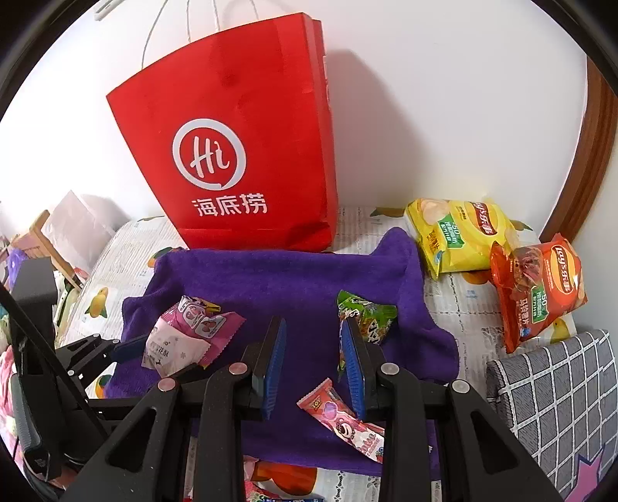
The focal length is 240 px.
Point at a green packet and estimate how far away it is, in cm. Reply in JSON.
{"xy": [374, 317], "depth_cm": 19.0}
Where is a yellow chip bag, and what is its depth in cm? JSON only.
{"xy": [458, 232], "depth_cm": 24.3}
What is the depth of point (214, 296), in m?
0.28
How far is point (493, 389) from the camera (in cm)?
16.0
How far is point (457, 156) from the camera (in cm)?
28.0
